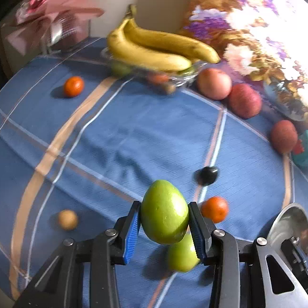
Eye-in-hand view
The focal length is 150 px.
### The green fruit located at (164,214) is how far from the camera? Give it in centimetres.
9.2

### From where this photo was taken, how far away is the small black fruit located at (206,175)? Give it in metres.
0.191

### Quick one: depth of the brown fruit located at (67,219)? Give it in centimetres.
13.6

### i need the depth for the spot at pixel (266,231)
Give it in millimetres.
173

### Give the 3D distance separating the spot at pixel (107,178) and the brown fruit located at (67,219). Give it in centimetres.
7.5

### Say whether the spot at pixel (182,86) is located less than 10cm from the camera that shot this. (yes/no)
no

